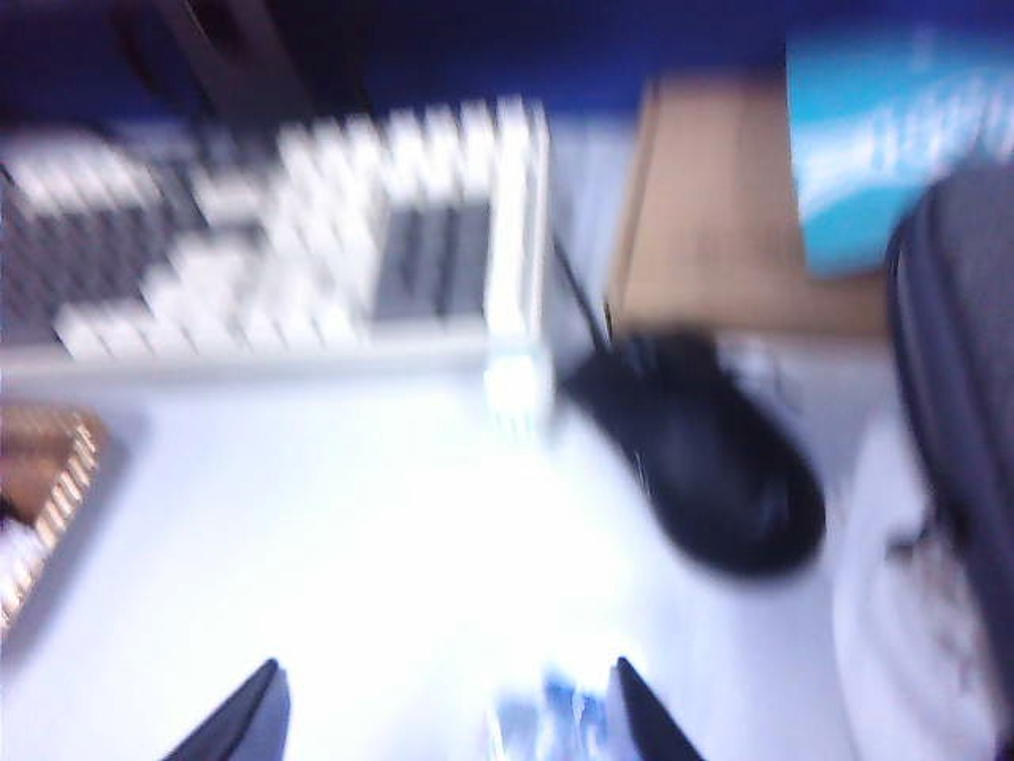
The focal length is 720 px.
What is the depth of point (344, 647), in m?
0.284
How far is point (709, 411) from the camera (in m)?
0.272
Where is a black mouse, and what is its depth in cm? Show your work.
Position in the image: (705, 458)
Edge pixels: (622, 338), (791, 572)
Size in pixels = √((791 - 622)² + (572 - 338)²) = 289 px
True size ≈ 11.3 cm
Distance from the camera = focal length × true size / size in pixels = 720 × 11.3 / 289 = 28.2 cm
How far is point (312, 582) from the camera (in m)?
0.303
